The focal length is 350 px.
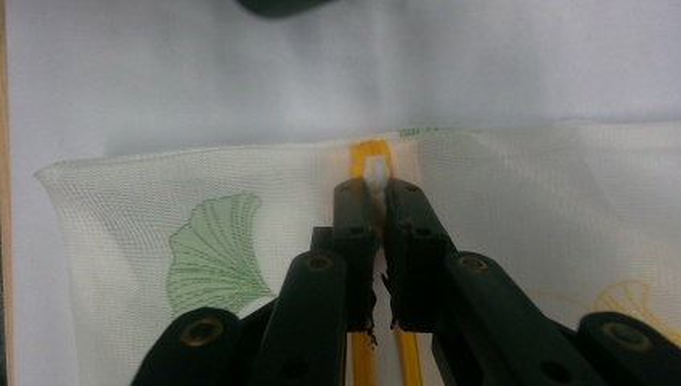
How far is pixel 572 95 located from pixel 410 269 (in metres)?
0.094

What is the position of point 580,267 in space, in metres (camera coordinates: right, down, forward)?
(0.077, 0.024, 0.112)

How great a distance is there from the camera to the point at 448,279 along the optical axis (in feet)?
0.214

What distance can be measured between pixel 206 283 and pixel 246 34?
8.5 centimetres

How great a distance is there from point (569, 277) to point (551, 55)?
0.075 metres

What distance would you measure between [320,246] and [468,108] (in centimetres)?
7.3

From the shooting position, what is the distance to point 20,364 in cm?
11.5

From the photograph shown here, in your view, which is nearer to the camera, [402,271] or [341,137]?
[402,271]

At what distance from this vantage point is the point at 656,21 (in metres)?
0.119

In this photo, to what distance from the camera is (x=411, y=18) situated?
0.393 ft

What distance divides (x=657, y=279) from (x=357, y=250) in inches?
4.14

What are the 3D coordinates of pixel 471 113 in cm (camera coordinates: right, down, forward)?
(4.5, -2.7, 11.8)

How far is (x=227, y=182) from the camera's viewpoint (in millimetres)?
115

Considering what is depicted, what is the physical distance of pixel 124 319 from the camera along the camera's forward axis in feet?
0.375

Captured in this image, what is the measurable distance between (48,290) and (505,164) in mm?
158

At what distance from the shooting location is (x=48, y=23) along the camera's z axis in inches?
4.72

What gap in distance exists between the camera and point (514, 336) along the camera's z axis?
0.050 m

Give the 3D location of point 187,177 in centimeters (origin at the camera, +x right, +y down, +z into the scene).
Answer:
(-5.1, -0.5, 11.6)

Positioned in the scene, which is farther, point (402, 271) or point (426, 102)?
point (426, 102)

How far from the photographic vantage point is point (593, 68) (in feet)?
0.388
